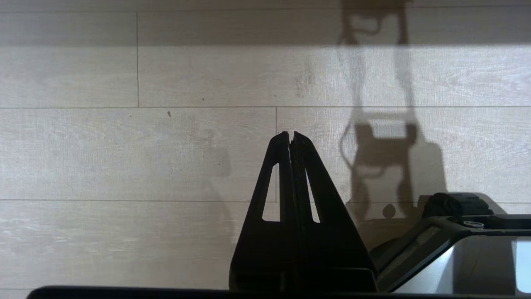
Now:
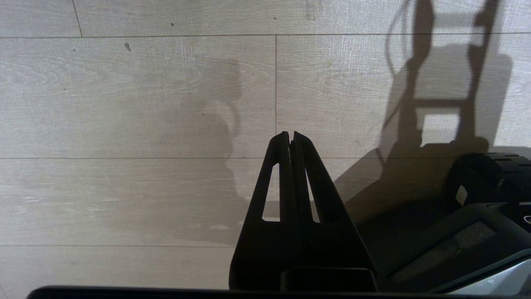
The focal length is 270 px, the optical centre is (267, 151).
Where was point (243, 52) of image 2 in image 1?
[252, 118]
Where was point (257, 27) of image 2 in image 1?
[262, 101]
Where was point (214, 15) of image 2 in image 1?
[232, 94]
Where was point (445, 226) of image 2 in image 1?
[410, 235]
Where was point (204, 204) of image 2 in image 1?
[213, 245]
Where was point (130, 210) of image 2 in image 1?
[146, 251]
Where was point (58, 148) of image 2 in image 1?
[98, 191]
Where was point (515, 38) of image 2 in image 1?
[445, 110]
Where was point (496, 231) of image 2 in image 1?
[442, 228]
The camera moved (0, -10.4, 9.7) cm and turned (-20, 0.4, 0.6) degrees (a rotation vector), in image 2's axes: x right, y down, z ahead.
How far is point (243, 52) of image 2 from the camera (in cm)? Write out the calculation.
Same point in image 1: (252, 118)
Lens distortion: small
Corrected for the turn = (252, 118) rotated by (20, -0.4, -0.6) degrees = (247, 14)
Parallax in y = 14 − 52 = -38 px
Pixels from centre = 14 − 151 = -137 px
Depth = (focal length × move down − pixels from centre × move ahead) / parallax = (270 × (-10.4) − (-137) × 9.7) / (-38) = (-2808 − (-1328.9)) / (-38) = -1479.1 / (-38) = 38.9 cm
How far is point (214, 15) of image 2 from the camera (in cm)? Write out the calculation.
Same point in image 1: (232, 94)
Lens distortion: small
Corrected for the turn = (232, 94) rotated by (20, -0.4, -0.6) degrees = (223, -17)
Parallax in y = -17 − 15 = -32 px
Pixels from centre = -17 − 151 = -168 px
Depth = (focal length × move down − pixels from centre × move ahead) / parallax = (270 × (-10.4) − (-168) × 9.7) / (-32) = (-2808 − (-1629.6)) / (-32) = -1178.4 / (-32) = 36.8 cm
